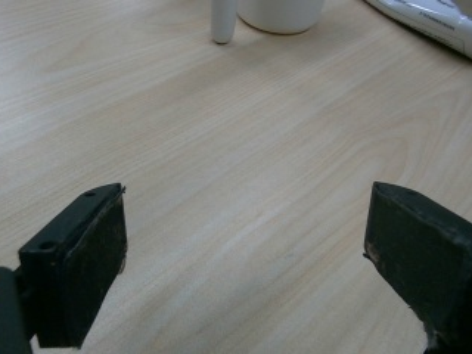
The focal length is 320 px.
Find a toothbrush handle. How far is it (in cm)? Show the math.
Pixel: (224, 37)
Edges: (211, 22), (235, 22)
Apparent size = 235 - 211 = 24 px
Actual size ≈ 1.7 cm
Depth = focal length × actual size / apparent size = 320 × 1.7 / 24 = 22.7 cm
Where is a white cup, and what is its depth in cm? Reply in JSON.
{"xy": [279, 16], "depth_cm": 24.0}
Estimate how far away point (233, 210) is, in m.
0.152
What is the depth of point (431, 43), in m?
0.267
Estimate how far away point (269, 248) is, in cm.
14.1
